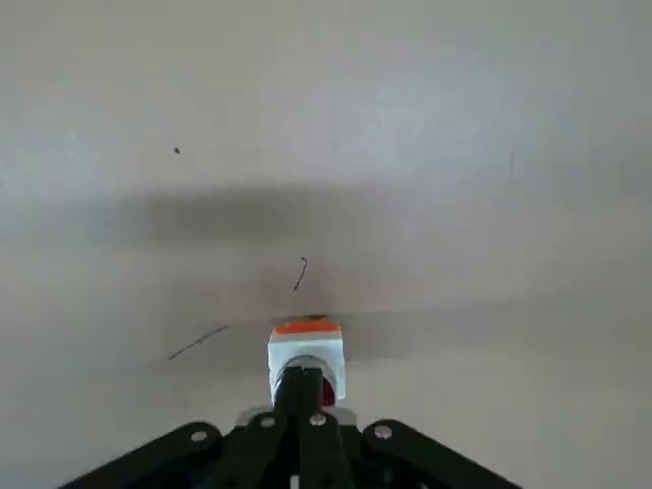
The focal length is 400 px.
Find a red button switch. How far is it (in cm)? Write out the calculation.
Pixel: (307, 357)
Edges: (268, 361), (343, 361)
Span in pixels = 343 - 268 = 75 px
Real span ~ 3.8 cm
Distance from the camera = focal length * real span / span in pixels = 400 * 3.8 / 75 = 20.3 cm
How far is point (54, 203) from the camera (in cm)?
22.4
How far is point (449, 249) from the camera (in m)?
0.23
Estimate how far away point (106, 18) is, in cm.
20.6
